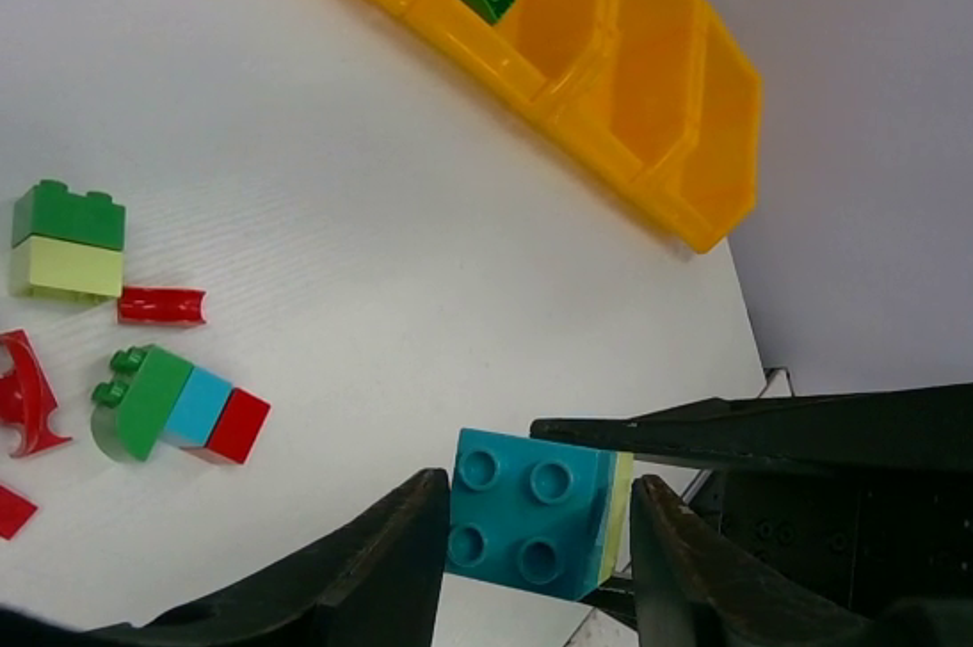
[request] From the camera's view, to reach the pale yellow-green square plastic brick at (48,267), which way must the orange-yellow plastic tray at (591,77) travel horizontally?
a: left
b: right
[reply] a
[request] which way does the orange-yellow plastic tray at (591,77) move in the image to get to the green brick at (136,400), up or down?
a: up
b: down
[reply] b
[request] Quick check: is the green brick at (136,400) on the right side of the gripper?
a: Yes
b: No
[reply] b
